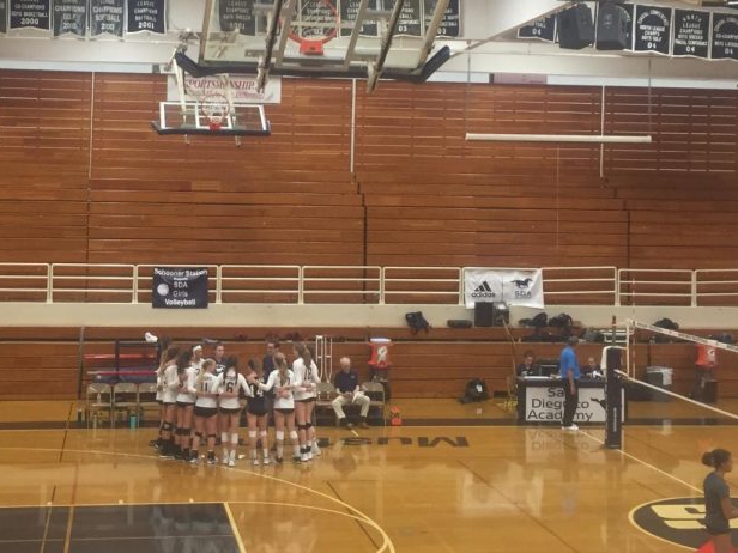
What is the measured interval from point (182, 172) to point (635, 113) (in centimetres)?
1194

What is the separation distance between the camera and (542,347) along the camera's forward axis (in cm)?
2298

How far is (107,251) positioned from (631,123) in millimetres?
13942

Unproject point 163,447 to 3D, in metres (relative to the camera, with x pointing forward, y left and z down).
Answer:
(15.72, 3.14, 2.61)

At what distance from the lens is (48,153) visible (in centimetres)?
2513

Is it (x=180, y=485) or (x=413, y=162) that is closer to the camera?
(x=180, y=485)

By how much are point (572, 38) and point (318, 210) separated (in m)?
10.0

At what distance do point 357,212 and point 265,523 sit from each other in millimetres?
14130

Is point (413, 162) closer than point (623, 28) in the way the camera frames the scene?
No

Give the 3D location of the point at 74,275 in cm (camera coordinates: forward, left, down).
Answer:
(2387, 685, -1)

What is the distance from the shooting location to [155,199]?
80.6 feet

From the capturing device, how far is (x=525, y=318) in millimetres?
23374

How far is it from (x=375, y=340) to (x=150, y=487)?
8947 millimetres

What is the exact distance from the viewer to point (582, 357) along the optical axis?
899 inches

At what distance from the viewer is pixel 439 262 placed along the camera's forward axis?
2517 centimetres

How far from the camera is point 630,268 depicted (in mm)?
25910

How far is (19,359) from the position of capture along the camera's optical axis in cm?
2148

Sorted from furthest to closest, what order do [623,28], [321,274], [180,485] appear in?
[321,274]
[623,28]
[180,485]

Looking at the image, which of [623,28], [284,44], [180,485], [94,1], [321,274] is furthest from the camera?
[321,274]

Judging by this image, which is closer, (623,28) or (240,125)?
(623,28)

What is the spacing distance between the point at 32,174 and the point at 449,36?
11087 millimetres

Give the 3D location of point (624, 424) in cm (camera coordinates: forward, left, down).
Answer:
(1977, -479, 278)

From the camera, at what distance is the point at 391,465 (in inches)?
607
